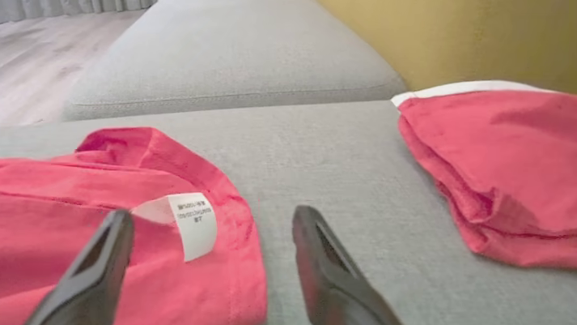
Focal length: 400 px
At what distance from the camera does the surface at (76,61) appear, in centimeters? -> 198.6
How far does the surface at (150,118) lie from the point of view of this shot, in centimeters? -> 41.4
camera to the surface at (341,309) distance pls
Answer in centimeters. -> 7.9
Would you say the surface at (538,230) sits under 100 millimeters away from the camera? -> No
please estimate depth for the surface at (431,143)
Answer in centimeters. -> 30.0
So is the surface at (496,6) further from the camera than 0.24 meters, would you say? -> Yes
